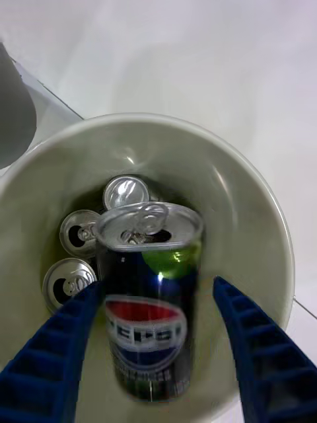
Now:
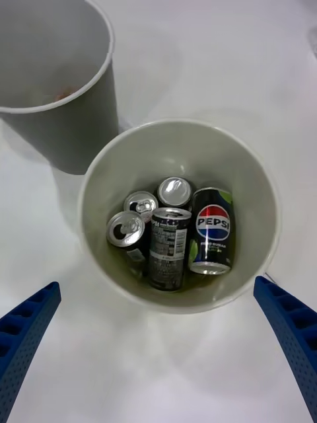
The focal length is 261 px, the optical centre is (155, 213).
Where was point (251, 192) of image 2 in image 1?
[239, 211]
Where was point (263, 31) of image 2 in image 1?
out of view
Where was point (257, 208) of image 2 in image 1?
[250, 234]
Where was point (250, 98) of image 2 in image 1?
[207, 25]
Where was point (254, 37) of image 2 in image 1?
out of view
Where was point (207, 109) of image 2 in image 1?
[151, 48]
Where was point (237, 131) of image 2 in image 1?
[195, 78]
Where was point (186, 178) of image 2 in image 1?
[140, 174]
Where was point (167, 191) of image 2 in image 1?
[117, 199]
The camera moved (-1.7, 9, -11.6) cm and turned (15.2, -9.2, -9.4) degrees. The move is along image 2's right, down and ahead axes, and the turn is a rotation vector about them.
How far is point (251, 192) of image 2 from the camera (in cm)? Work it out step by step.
Match in image 1: (239, 211)
Lens distortion: small
With the camera's turn undone = (239, 211) rotated by (-15.2, 9.2, 9.4) degrees = (286, 303)
Parallax in y = 303 - 192 = 111 px
Pixels from centre = 303 - 213 = 90 px
Depth = (focal length × move down - pixels from centre × move ahead) / parallax = (261 × 9 - 90 × (-11.6)) / 111 = (2349 - (-1044)) / 111 = 3393 / 111 = 30.6 cm
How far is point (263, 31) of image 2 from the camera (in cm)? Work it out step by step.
Match in image 1: out of view, so can't triangulate
Estimated depth ≈ 63.6 cm
